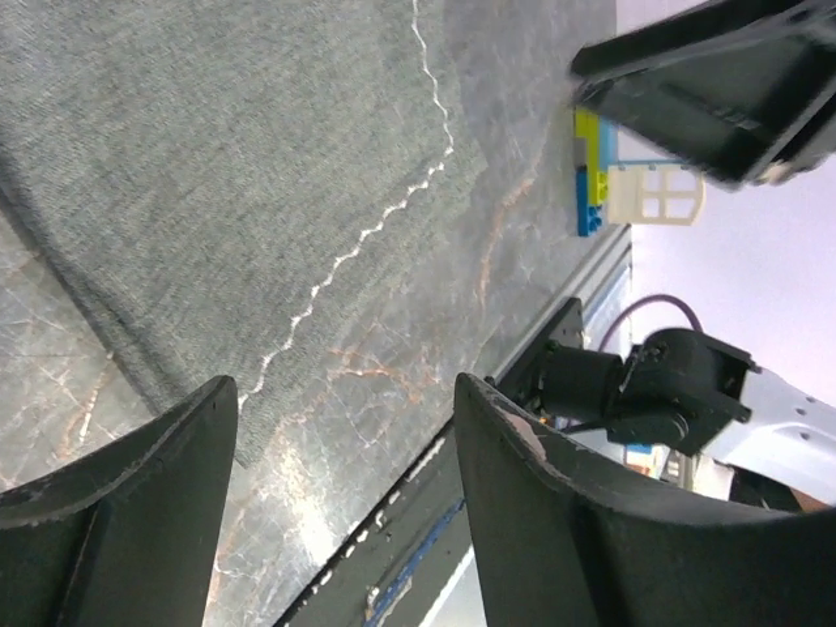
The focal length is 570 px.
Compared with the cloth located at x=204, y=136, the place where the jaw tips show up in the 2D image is lower.
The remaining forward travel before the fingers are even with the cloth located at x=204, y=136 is 0.107 m.
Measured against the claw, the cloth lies left.
